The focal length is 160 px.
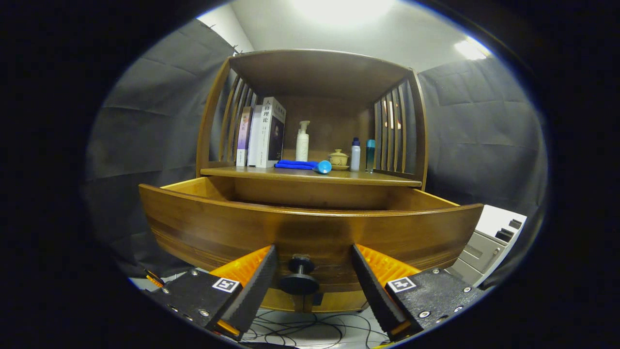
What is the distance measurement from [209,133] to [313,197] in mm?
346

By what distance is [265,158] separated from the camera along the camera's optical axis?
0.462 meters

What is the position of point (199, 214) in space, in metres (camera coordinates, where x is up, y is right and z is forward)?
(-0.043, -0.127, 0.138)

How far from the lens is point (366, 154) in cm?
58.5

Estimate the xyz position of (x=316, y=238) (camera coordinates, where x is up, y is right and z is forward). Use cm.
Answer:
(-6.3, 0.2, 14.1)

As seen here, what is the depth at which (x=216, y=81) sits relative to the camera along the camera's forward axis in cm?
26.9

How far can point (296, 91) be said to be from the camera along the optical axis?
561mm

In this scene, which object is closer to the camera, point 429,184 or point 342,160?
point 342,160

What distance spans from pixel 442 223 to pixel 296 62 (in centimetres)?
55.1

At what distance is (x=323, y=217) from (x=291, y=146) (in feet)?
1.830

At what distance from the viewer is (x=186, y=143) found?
26.87 inches

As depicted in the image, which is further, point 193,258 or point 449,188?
point 449,188

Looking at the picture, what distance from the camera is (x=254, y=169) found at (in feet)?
1.258

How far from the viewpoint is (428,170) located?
3.325ft

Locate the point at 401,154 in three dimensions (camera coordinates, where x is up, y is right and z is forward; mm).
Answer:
(90, 259, 415)

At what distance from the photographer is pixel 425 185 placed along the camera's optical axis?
310 mm

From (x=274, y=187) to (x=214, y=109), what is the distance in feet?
1.000

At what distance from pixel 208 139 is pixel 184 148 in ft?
2.073

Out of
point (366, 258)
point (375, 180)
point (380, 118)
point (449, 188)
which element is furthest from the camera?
point (449, 188)

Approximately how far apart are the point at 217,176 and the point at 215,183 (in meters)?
0.022

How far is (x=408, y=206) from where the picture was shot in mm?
333

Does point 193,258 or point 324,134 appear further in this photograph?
point 324,134

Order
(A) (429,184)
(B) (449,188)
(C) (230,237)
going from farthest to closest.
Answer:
(A) (429,184)
(B) (449,188)
(C) (230,237)
